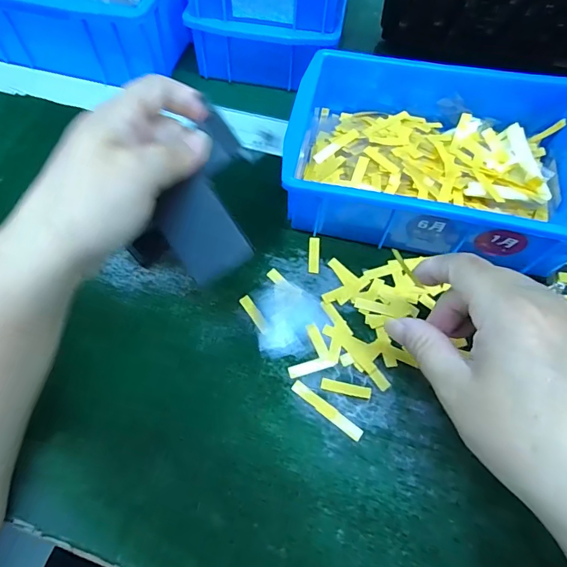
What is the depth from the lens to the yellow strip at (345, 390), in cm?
26.2
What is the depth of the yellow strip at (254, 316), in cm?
28.8
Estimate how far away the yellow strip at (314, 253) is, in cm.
31.0
